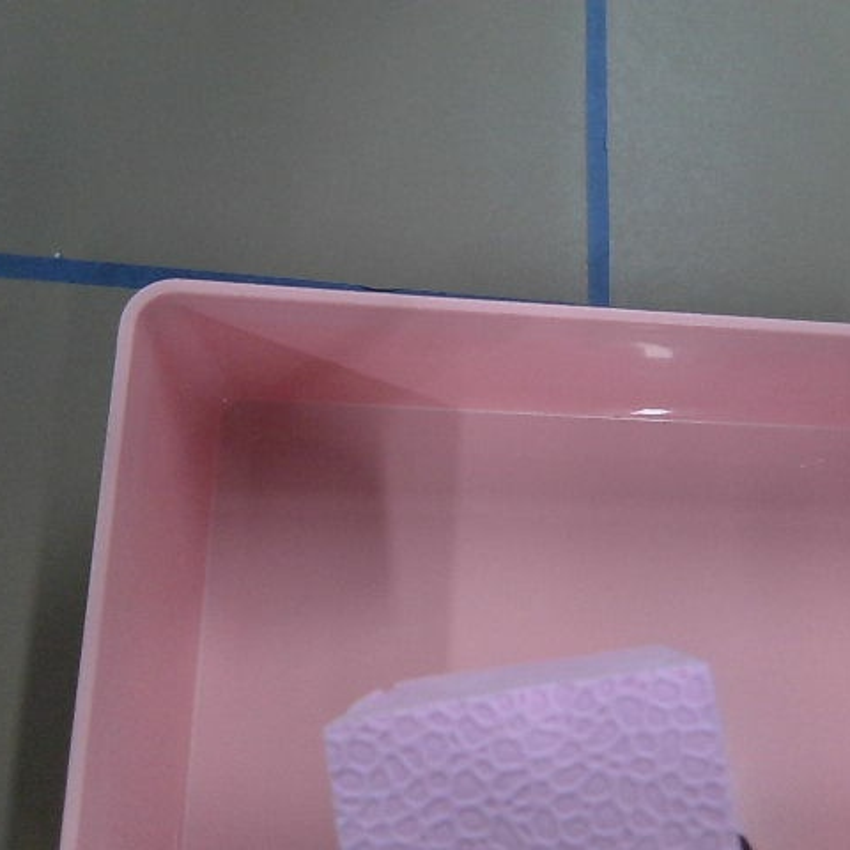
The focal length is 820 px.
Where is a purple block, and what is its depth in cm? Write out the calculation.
Location: (597, 751)
Edges: (328, 748), (723, 748)
Size in the image = 723 − 328 = 395 px
Physical size ≈ 8.2 cm
Depth = focal length × physical size / size in the image = 820 × 8.2 / 395 = 17.0 cm
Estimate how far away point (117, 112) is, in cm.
35.2
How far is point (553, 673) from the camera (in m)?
0.183
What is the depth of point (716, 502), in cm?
35.3
